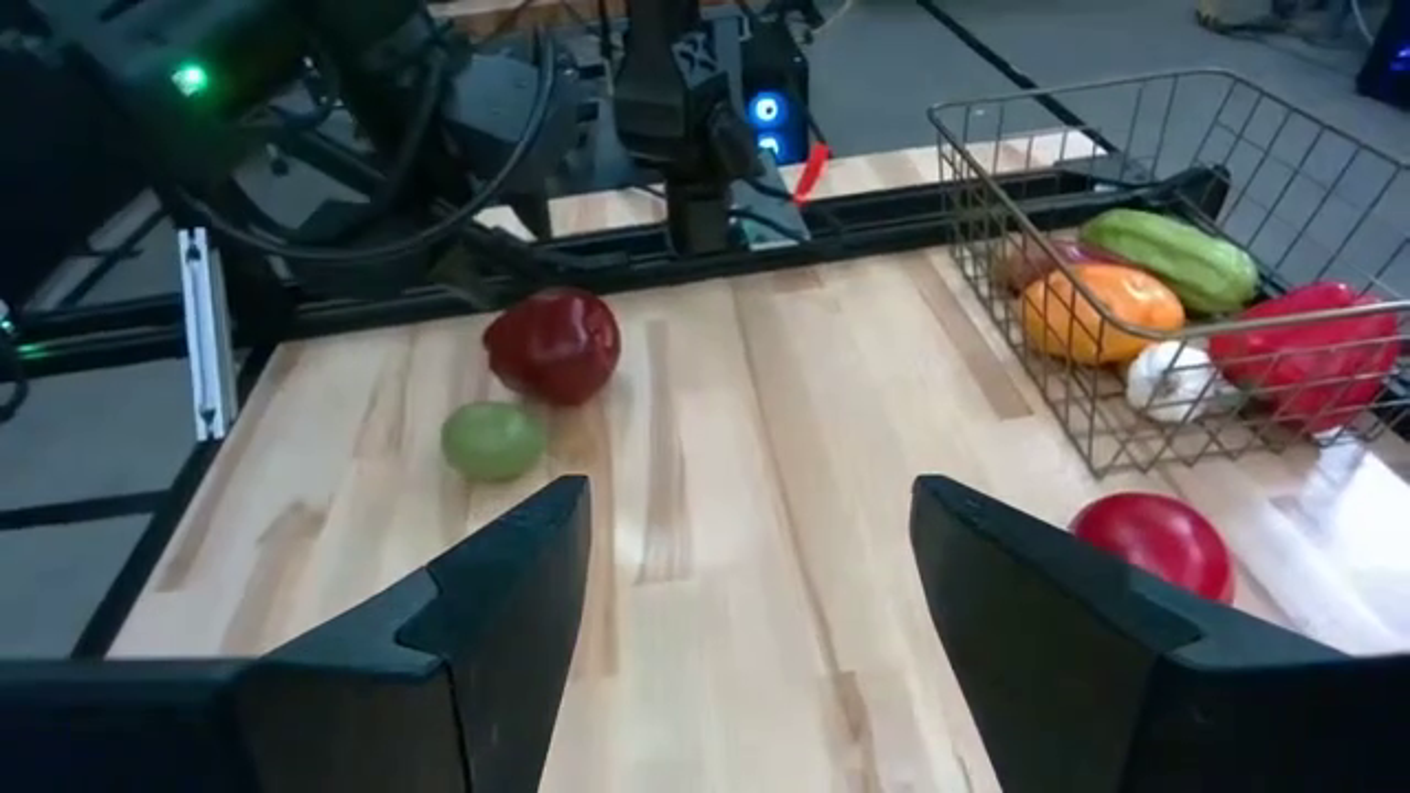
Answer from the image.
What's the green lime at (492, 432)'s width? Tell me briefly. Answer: 0.060 meters wide.
